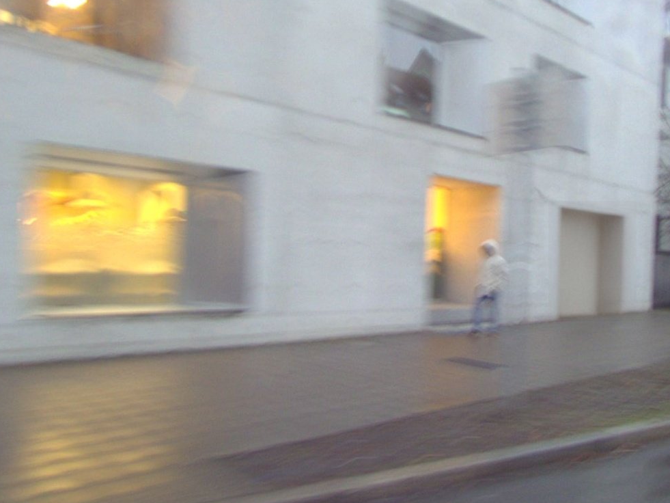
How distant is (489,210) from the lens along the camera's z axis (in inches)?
610

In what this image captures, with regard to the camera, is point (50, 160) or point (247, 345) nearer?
point (50, 160)

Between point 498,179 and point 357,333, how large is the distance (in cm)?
524

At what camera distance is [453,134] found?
14.0 metres

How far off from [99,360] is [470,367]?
4969 millimetres

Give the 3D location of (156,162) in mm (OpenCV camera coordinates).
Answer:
(-2524, -1199, 9799)

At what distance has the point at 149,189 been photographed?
15.9 m

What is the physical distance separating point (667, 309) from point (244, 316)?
15193 mm

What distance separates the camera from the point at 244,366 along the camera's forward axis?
8741 millimetres

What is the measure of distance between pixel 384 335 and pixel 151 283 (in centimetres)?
440

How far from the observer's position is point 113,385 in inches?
291

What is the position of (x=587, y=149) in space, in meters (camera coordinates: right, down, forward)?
(6.67, -2.60, 17.73)

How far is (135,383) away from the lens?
7.55 meters

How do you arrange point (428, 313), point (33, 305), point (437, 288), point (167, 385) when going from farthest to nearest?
1. point (437, 288)
2. point (428, 313)
3. point (33, 305)
4. point (167, 385)

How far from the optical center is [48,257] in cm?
921

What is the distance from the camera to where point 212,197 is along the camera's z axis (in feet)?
34.8

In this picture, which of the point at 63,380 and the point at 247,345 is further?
the point at 247,345

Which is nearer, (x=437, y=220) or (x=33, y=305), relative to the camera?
(x=33, y=305)

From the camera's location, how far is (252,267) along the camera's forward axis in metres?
10.8

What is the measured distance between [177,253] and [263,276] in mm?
1401

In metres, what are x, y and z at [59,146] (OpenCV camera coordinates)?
(-3.52, -1.28, 8.88)

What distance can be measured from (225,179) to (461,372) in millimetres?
4613

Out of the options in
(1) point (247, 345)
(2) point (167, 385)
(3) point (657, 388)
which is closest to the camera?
(2) point (167, 385)
